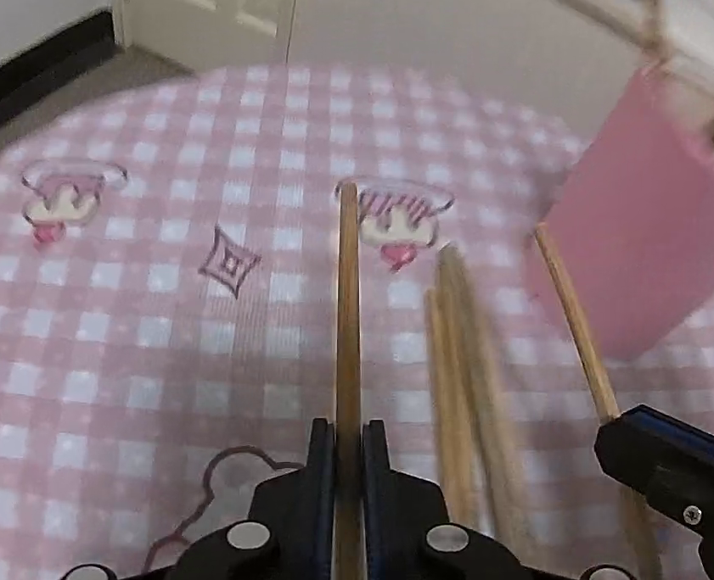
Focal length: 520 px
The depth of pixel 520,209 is 255mm.
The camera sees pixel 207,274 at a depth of 201mm.
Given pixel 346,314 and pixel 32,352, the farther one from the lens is pixel 32,352.
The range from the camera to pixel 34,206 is 203mm.
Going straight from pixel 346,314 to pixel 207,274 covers 80mm.
